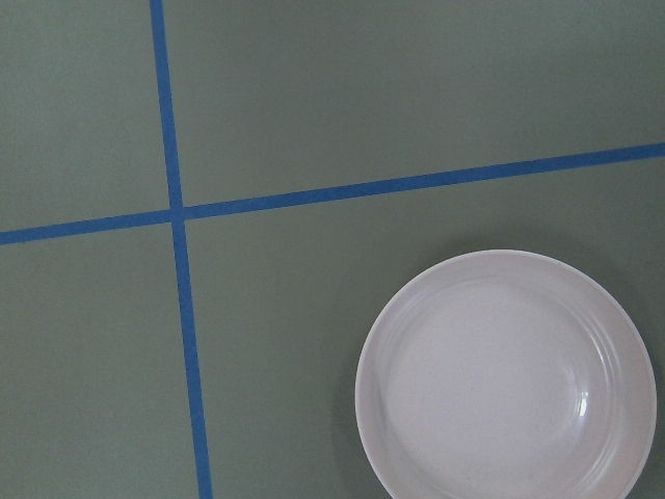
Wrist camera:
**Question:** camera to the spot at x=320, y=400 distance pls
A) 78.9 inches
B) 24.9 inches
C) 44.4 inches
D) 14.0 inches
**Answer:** D

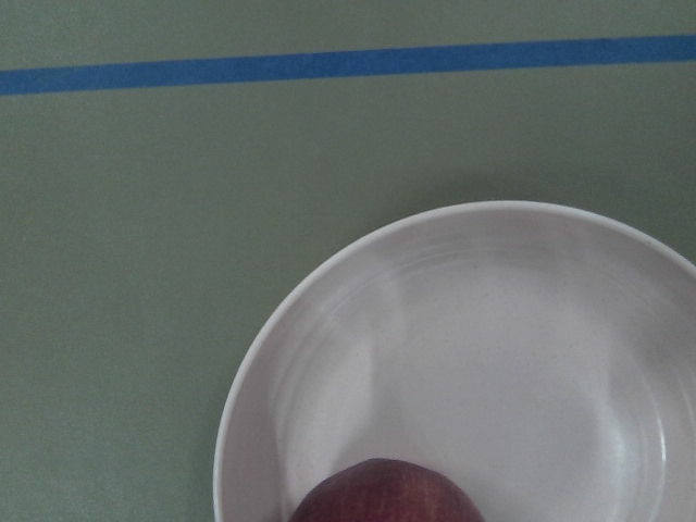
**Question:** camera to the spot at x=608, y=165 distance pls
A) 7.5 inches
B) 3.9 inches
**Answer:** A

